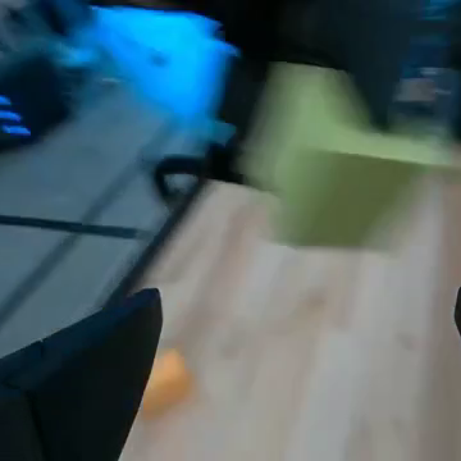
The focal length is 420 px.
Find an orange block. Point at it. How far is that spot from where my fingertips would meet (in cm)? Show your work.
Where the fingertips would meet: at (308, 307), depth ≈ 11.0 cm
Orange block: at (168, 389), depth ≈ 36.4 cm
Forward = object depth - fingertip depth = 36.4 - 11.0 = 25.4 cm
Right of the fingertips ≈ -10.0 cm
Down from the fingertips ≈ 11.7 cm
Distance = √(forward² + right² + down²) = √(25.4² + (-10.0)² + 11.7²) = 29.7 cm
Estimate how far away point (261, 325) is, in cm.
40.7
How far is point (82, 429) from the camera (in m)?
0.071
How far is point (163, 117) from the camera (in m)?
3.113
